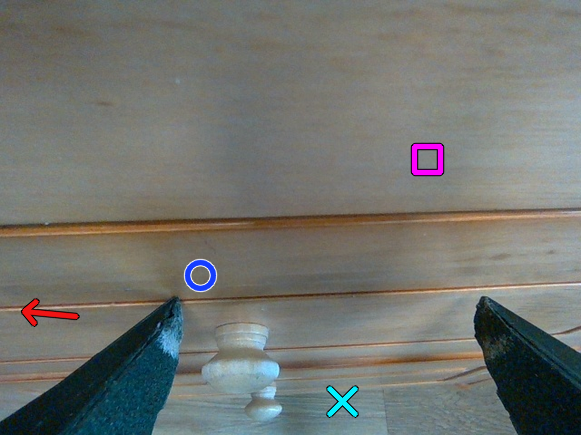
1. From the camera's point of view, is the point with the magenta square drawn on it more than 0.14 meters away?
no
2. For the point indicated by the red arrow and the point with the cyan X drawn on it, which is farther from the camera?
Of the point indicated by the red arrow and the point with the cyan X drawn on it, the more distant from the viewpoint is the point with the cyan X drawn on it.
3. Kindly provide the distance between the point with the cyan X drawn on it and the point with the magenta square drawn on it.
The Euclidean distance from the point with the cyan X drawn on it to the point with the magenta square drawn on it measures 0.439 meters.
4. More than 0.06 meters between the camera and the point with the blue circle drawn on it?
yes
